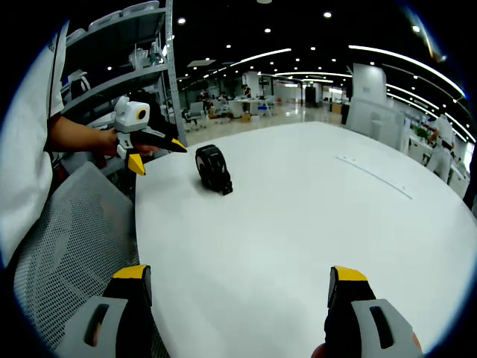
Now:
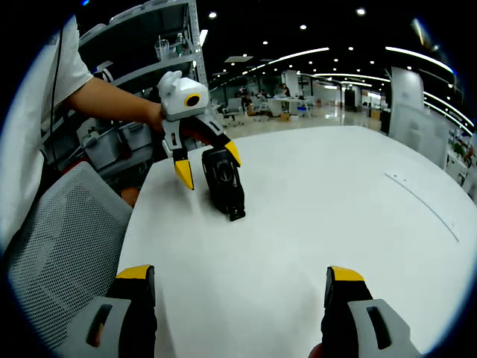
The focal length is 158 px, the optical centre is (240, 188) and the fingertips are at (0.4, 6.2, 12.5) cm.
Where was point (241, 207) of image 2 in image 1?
[229, 187]
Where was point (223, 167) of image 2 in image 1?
[216, 157]
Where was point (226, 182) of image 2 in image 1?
[219, 167]
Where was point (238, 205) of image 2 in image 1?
[227, 185]
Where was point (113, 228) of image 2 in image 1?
[120, 221]
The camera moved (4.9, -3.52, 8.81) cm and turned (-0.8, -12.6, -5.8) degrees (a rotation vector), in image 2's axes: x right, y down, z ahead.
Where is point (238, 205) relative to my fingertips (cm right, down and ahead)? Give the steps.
Match in image 1: (227, 185)
Lens distortion: small
Corrected for the turn = (227, 185) rotated by (0.8, 12.6, 5.8) degrees = (262, 183)
Shift in x = 262 - 238 = 24 px
Pixels from centre = 262 - 240 = 22 px
Depth = (focal length · move right - pixels from centre · move ahead) / shift = (158 · 4.9 - 22 · 8.81) / 24 = (774.2 - 193.82) / 24 = 580.38 / 24 = 24.2 cm
Right of the camera = (x - centre x) · depth / focal length = (238 - 240) · 24.2 / 158 = -0.3 cm
Down from the camera = (y - centre y) · depth / focal length = (205 - 188) · 24.2 / 158 = 2.6 cm
From the fingertips = (right, down, depth) - fingertips = (-0.3, 2.6, 24.2) - (0.4, 6.2, 12.5) = (-0.7, -3.6, 11.7) cm
Between the fingers? no
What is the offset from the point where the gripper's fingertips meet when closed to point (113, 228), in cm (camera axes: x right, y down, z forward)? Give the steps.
Match in image 1: (120, 221)
Lens distortion: too large to triangulate
Depth by eye ≈ 22.5 cm
Right of the camera ≈ -24.4 cm
Down from the camera ≈ 7.6 cm
From the fingertips = (right, down, depth) - fingertips = (-24.4, 7.6, 22.5) - (0.4, 6.2, 12.5) = (-24.8, 1.4, 10.0) cm
Between the fingers? no
